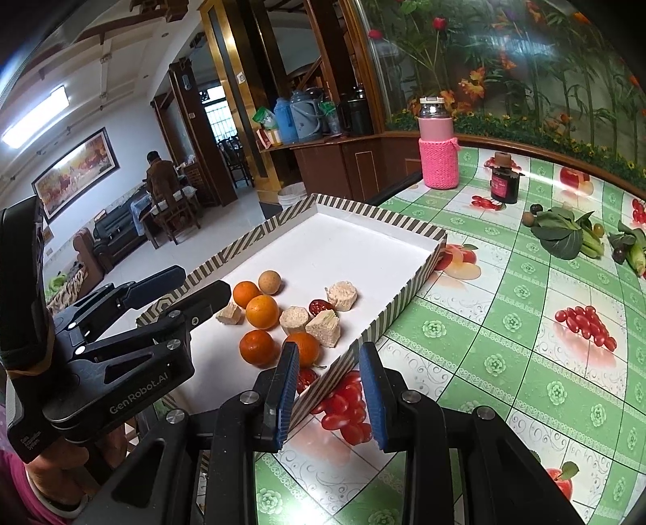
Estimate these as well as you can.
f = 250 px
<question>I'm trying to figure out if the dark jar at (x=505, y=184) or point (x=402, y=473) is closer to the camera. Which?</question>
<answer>point (x=402, y=473)</answer>
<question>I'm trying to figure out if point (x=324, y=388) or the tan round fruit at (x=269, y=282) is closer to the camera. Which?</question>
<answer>point (x=324, y=388)</answer>
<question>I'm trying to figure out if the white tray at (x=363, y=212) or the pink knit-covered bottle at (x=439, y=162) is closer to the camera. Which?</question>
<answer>the white tray</answer>
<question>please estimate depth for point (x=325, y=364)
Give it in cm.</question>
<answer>20.7 cm</answer>
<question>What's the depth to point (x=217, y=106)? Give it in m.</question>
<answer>3.610 m</answer>
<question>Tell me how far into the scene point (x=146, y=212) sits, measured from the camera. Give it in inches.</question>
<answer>105.6 in</answer>
